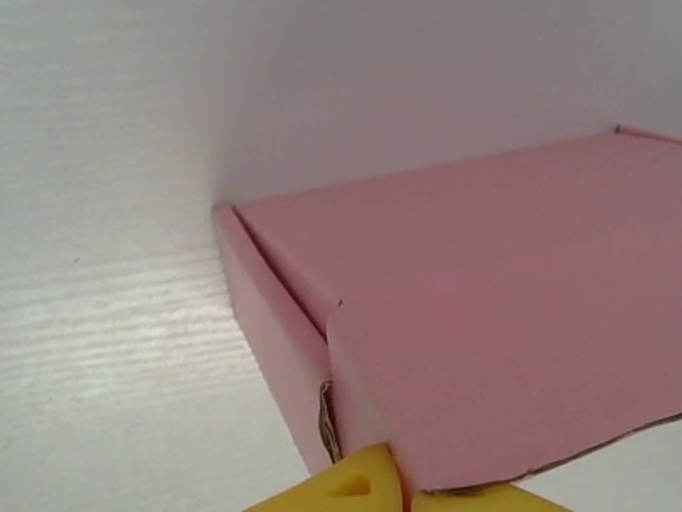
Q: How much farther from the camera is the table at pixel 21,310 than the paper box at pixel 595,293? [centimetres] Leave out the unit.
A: 8.0
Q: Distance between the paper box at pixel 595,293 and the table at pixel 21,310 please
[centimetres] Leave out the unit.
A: 15.2
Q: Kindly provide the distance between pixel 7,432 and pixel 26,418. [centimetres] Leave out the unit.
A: 0.6
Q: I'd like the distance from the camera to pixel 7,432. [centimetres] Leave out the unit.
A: 19.6
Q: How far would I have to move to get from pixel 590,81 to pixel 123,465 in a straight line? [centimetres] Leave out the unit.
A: 20.6
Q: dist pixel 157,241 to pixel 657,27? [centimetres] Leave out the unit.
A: 19.6
